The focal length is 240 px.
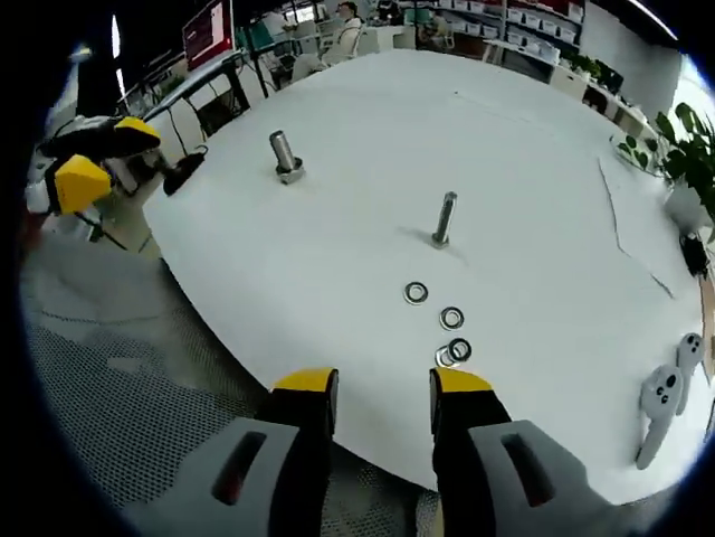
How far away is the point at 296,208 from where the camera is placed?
24.4 centimetres

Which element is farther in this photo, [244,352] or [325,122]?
[325,122]

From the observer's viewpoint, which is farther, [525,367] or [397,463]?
[525,367]

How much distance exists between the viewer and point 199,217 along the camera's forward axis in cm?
26.3

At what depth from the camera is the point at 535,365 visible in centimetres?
14.7

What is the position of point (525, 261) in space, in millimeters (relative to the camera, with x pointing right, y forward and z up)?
(144, 191, 6)

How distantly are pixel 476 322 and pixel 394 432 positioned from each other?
4.09 inches

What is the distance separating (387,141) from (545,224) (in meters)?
0.23

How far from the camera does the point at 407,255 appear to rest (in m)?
0.20

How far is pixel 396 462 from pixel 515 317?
148 millimetres

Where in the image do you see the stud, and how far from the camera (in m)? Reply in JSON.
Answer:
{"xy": [444, 219], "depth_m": 0.178}

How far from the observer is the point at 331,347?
0.17 metres

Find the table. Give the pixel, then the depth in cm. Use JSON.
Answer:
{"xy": [335, 168], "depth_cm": 27.2}

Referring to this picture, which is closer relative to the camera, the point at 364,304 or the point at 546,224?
the point at 364,304

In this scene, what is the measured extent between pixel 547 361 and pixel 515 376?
0.117ft

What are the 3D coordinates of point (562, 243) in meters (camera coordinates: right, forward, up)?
(0.207, 0.197, 0.026)

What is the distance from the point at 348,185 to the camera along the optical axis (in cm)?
25.4

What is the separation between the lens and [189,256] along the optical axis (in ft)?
0.75

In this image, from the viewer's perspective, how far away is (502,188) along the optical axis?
0.778 feet
